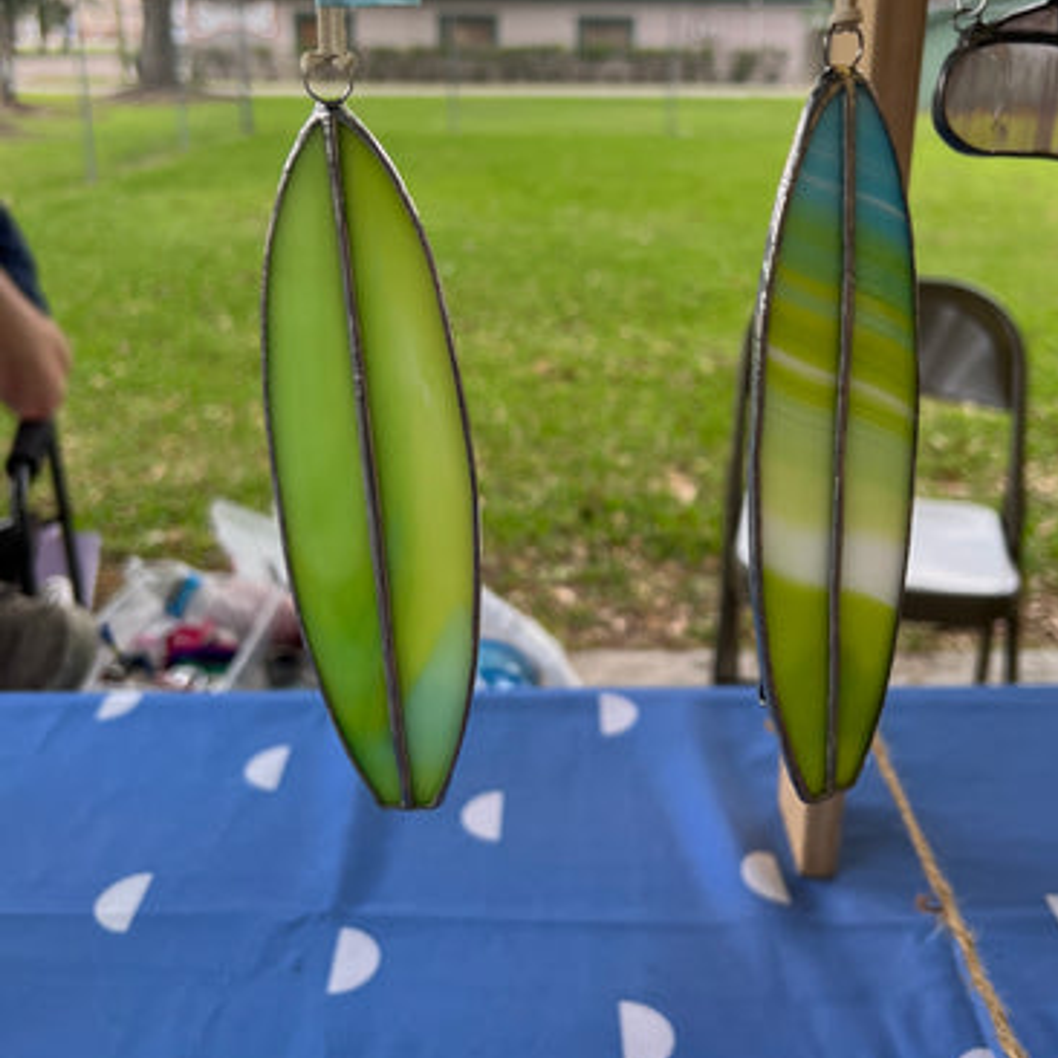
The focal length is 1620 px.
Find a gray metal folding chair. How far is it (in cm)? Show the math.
Location: (940, 521)
Opposite edges: (727, 683), (1010, 316)
Apparent span = sqrt((1010 - 727)**2 + (683 - 316)**2) = 463 px
True span ~ 69.0 cm
Distance from the camera = focal length * true span / apparent span = 1620 * 69.0 / 463 = 241.4 cm
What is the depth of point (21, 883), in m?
1.310
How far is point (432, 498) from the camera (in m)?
1.071
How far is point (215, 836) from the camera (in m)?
1.354
